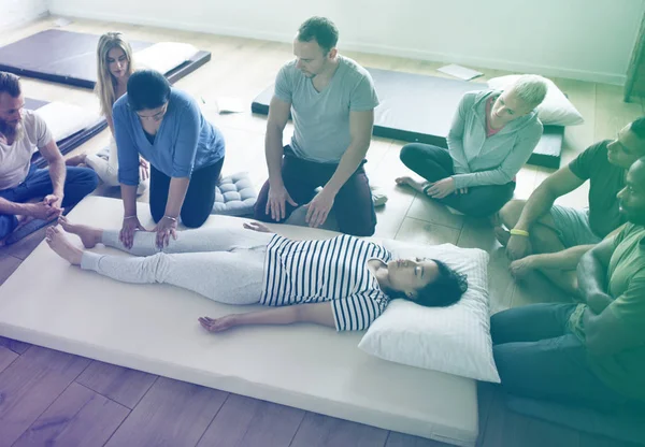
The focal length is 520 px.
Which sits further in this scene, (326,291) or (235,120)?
(235,120)

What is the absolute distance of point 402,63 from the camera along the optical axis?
14.6ft

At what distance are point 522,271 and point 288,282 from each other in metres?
1.05

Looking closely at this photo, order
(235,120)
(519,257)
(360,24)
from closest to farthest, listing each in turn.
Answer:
1. (519,257)
2. (235,120)
3. (360,24)

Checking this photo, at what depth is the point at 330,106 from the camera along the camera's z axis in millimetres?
2271

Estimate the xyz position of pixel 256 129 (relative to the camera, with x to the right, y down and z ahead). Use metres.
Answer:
(-0.44, -0.62, 3.43)

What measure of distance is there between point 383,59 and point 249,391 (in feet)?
11.6

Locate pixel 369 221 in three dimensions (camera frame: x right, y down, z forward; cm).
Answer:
(22, -1, 245)

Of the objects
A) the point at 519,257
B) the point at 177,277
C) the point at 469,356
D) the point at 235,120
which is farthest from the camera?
the point at 235,120

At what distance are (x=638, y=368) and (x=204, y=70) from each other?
3.76 meters

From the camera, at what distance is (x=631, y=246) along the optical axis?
1576 millimetres

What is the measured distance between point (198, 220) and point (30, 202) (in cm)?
84

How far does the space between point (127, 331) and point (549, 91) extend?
9.91 ft

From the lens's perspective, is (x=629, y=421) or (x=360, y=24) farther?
(x=360, y=24)

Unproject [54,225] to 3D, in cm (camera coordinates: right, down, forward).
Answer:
(-129, 1, 249)

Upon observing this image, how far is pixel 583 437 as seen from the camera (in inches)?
67.4

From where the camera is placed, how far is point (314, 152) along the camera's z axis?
2.48m

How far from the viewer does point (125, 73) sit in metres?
2.58

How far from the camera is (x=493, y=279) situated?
7.60 ft

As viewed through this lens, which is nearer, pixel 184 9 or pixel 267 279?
pixel 267 279

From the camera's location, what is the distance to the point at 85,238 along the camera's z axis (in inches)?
86.0

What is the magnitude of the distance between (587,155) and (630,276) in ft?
2.69

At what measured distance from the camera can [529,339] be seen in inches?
72.4
